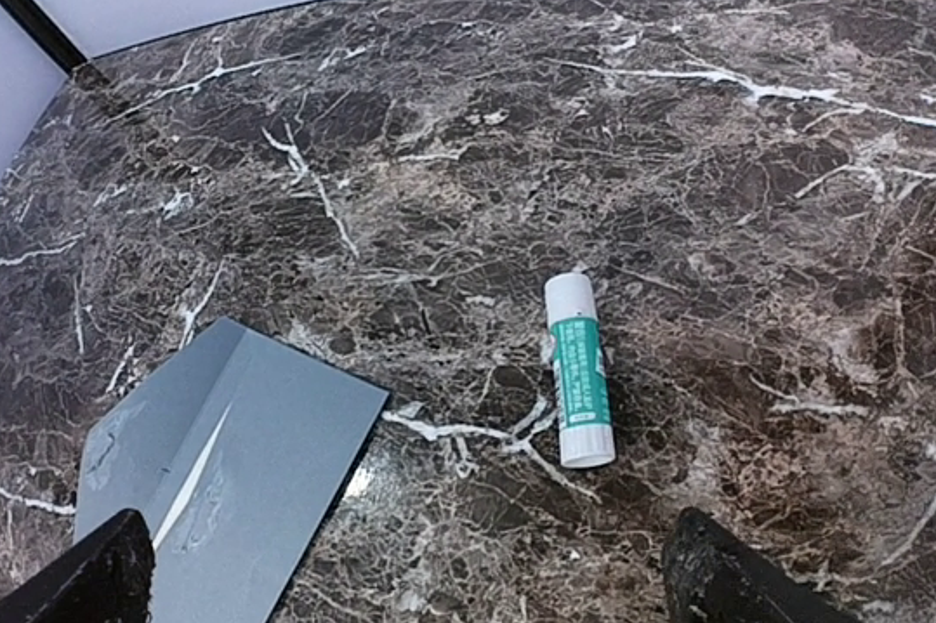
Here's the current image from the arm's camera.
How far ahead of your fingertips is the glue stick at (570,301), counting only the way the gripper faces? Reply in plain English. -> In the gripper's forward direction, the gap from the tips to the glue stick measures 16.9 centimetres.
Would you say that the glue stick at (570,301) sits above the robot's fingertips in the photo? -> Yes.
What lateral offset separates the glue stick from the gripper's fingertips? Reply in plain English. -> Seen from the wrist camera, the glue stick is offset from the fingertips by 7.5 centimetres to the right.
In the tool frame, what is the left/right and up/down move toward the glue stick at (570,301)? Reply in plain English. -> The in-plane displacement from the gripper axis to the glue stick at (570,301) amounts to 7.5 centimetres to the right and 4.9 centimetres down.
